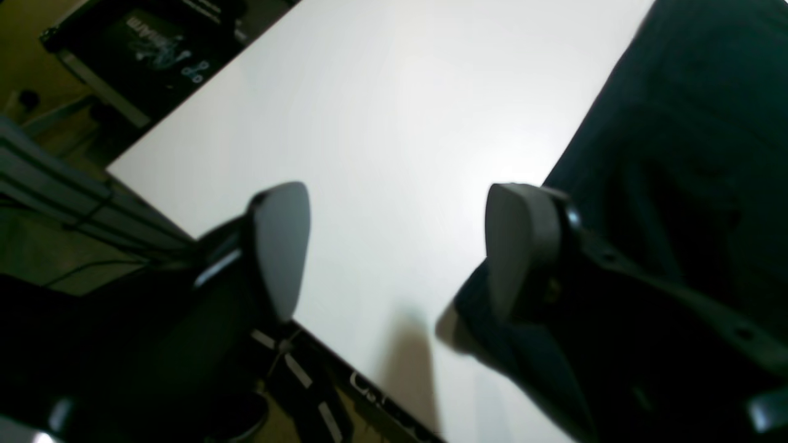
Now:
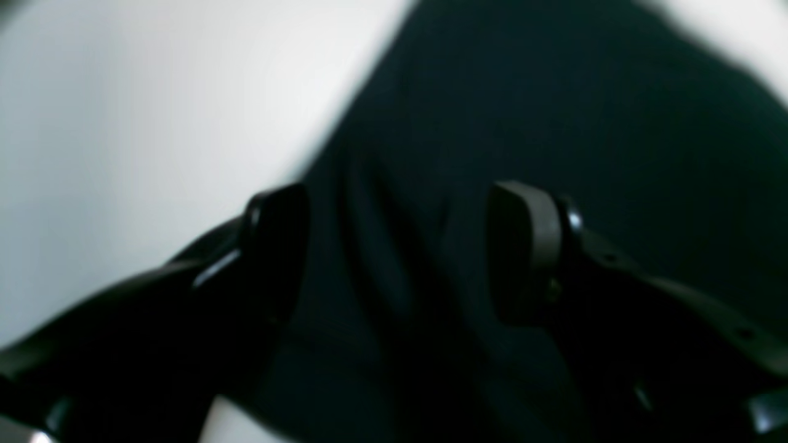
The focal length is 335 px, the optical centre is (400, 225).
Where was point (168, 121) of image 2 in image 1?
[456, 146]
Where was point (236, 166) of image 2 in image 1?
[514, 179]
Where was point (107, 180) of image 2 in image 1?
[421, 187]
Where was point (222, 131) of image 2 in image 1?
[498, 153]
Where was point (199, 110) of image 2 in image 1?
[477, 138]
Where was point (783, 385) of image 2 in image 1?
on the gripper
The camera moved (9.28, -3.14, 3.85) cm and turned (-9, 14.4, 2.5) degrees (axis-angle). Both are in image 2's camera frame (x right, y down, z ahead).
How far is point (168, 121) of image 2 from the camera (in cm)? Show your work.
In image 1: (456, 146)
Lens distortion: small
With the camera's turn undone = (456, 146) rotated by (9, -14.4, -2.5) degrees = (367, 88)
Parallax in x = 367 − 168 = 199 px
Pixels from centre = 367 − 400 = -33 px
Depth = (focal length × move right − pixels from centre × move ahead) ÷ parallax = (335 × 9.28 − (-33) × 3.85) ÷ 199 = (3108.8 − (-127.05)) ÷ 199 = 3235.85 ÷ 199 = 16.3 cm
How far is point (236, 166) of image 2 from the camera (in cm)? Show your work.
In image 1: (514, 179)
Lens distortion: small
With the camera's turn undone = (514, 179) rotated by (9, -14.4, -2.5) degrees = (425, 124)
Parallax in x = 425 − 236 = 189 px
Pixels from centre = 425 − 400 = 25 px
Depth = (focal length × move right − pixels from centre × move ahead) ÷ parallax = (335 × 9.28 − 25 × 3.85) ÷ 189 = (3108.8 − 96.25) ÷ 189 = 3012.55 ÷ 189 = 15.9 cm
